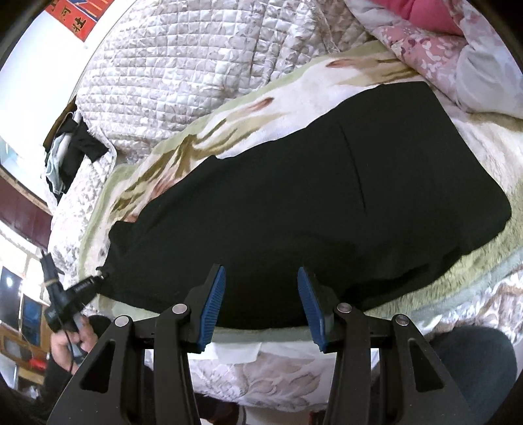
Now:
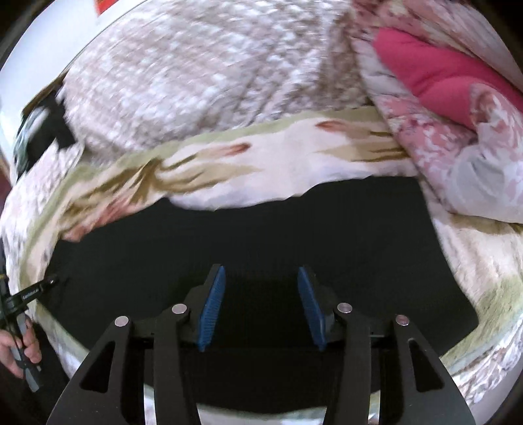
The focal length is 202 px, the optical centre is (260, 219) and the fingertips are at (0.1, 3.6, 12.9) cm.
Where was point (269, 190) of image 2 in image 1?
[298, 124]
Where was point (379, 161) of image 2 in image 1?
[391, 81]
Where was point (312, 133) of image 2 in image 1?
[325, 72]
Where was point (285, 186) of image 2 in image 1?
[313, 117]
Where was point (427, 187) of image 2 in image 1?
[441, 95]
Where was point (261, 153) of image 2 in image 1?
[284, 101]
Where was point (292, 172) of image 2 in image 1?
[315, 108]
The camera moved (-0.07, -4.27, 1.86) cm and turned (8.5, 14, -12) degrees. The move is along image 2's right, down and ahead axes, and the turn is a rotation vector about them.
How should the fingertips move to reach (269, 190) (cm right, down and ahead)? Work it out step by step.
Same point in image 1: (298, 124)
Lens distortion: too large to triangulate
Depth by eye ≈ 24.1 cm
Right of the camera = (x - centre x) · depth / focal length = (269 - 260) · 24.1 / 202 = 1.1 cm
Down from the camera = (y - centre y) · depth / focal length = (190 - 219) · 24.1 / 202 = -3.5 cm
Offset = (right, down, depth) - fingertips = (1.1, -3.5, 24.1) - (0.1, 3.6, 12.9) = (1.0, -7.1, 11.2) cm
Is that point where the fingertips would close? no
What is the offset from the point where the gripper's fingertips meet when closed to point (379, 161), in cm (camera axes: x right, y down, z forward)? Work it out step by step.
Same point in image 1: (391, 81)
Lens distortion: too large to triangulate
Depth by eye ≈ 22.9 cm
Right of the camera ≈ 16.2 cm
Down from the camera ≈ -7.8 cm
Offset = (right, down, depth) - fingertips = (16.2, -7.8, 22.9) - (0.1, 3.6, 12.9) = (16.1, -11.4, 10.0) cm
Is that point where the fingertips would close? no
